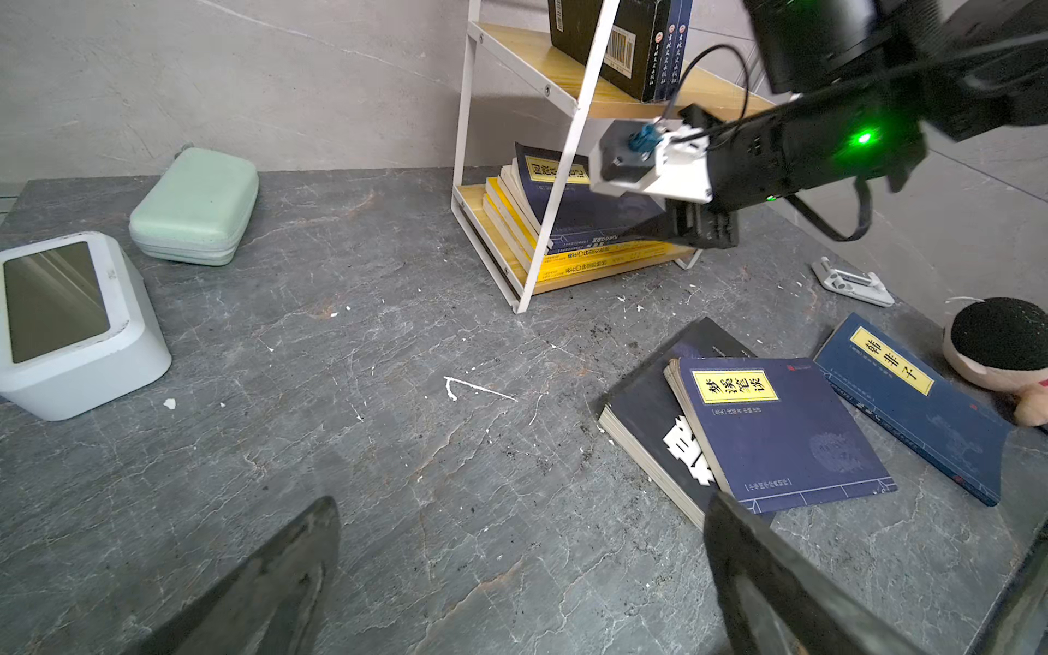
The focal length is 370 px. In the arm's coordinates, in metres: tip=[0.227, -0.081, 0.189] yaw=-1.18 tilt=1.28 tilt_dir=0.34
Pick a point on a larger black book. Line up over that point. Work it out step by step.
Larger black book: at (631, 58)
Spot straight below the gripper: (470, 640)
Error right in the picture ≈ 0.081 m
Error up in the picture ≈ 0.301 m
Picture right, in the arm's axes = (cos(yaw), sin(yaw)) = (cos(-1.18), sin(-1.18)) = (0.381, -0.925)
Picture up, in the arm's axes = (-sin(yaw), cos(yaw)) = (0.925, 0.381)
Move = error right * picture right + error up * picture up = 0.081 * (0.381, -0.925) + 0.301 * (0.925, 0.381) = (0.309, 0.040) m
Target = tip + move = (0.227, -0.081) + (0.309, 0.040) = (0.536, -0.041) m
Length of the move = sqrt(0.309^2 + 0.040^2) = 0.312 m
Lined up before moving (within 0.02 m)? 0.312 >= 0.02, so no
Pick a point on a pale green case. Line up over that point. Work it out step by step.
Pale green case: at (191, 216)
Spot straight below the gripper: (470, 640)
Error right in the picture ≈ -0.291 m
Error up in the picture ≈ 0.277 m
Picture right, in the arm's axes = (cos(yaw), sin(yaw)) = (cos(-1.18), sin(-1.18)) = (0.381, -0.925)
Picture up, in the arm's axes = (-sin(yaw), cos(yaw)) = (0.925, 0.381)
Move = error right * picture right + error up * picture up = -0.291 * (0.381, -0.925) + 0.277 * (0.925, 0.381) = (0.145, 0.375) m
Target = tip + move = (0.227, -0.081) + (0.145, 0.375) = (0.372, 0.294) m
Length of the move = sqrt(0.145^2 + 0.375^2) = 0.402 m
Lined up before moving (within 0.02 m)? 0.402 >= 0.02, so no
